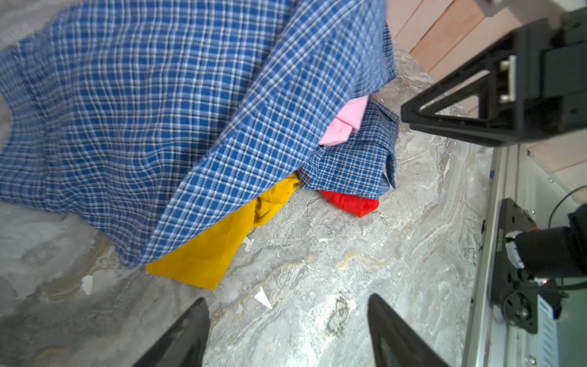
Of point x=298, y=203 and point x=137, y=84, which has the smaller depth?
[A] point x=137, y=84
[B] point x=298, y=203
A

Depth of point x=526, y=202 from the viewer?
[A] 183 mm
[B] 392 mm
[C] 85 mm
B

Report the depth difference of point x=116, y=296 with respect to the checked shirt @ x=126, y=95.
[A] 41 mm
[B] 22 mm
A

Along the viewing direction, how far away is point x=54, y=37?
[A] 109 mm
[B] 174 mm
[C] 279 mm
A

Which has more distance from the camera: point x=321, y=167 or point x=408, y=21?
[A] point x=321, y=167
[B] point x=408, y=21
B

What's the spatial distance between the checked shirt @ x=126, y=95 and point x=321, y=167?
[A] 327 mm
[B] 164 mm
B

